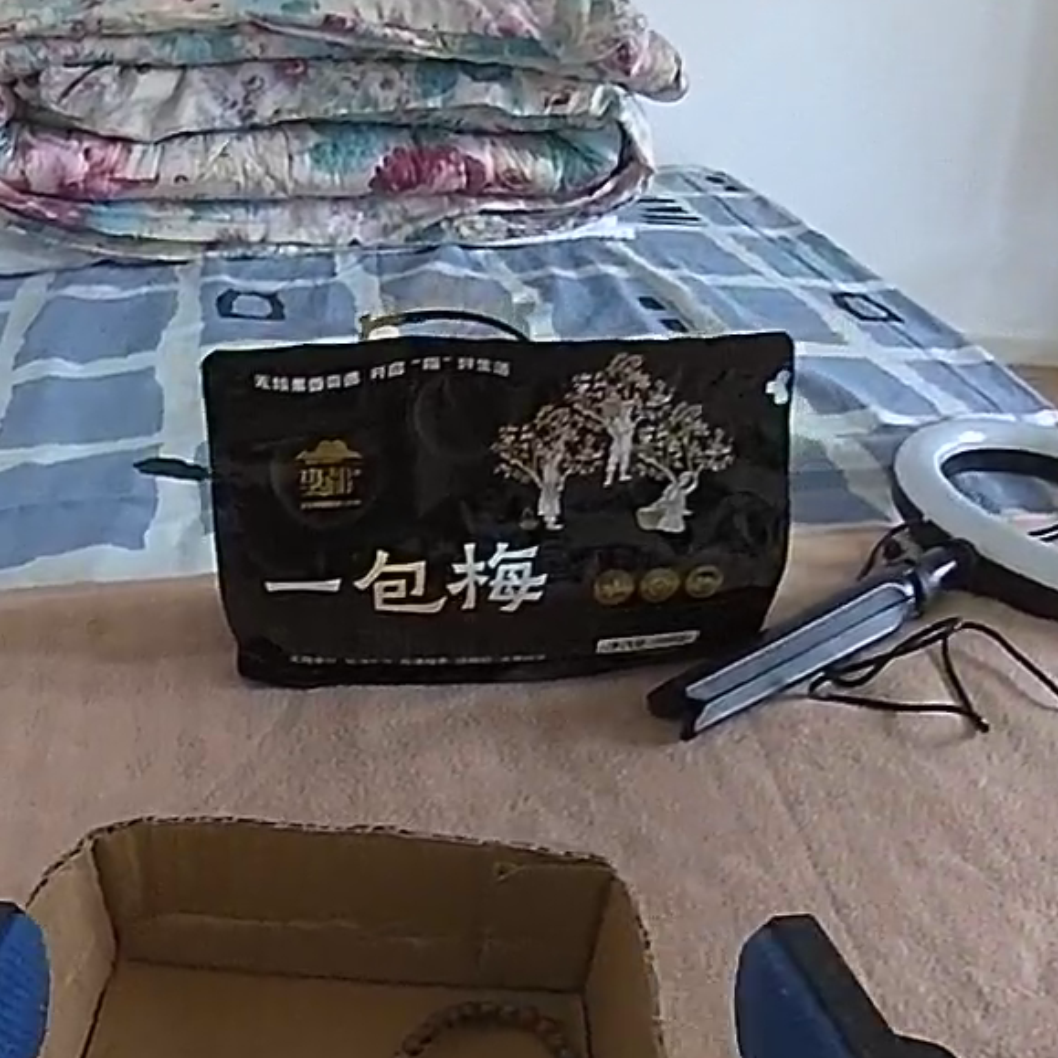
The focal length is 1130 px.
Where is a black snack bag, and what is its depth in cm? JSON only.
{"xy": [423, 503], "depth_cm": 44.1}
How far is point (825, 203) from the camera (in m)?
1.55
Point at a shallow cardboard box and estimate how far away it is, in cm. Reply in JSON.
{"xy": [229, 958], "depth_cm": 34.8}
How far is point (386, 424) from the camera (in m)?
0.43
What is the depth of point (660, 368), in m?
0.42
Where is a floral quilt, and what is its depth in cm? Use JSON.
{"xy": [289, 83], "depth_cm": 96.5}
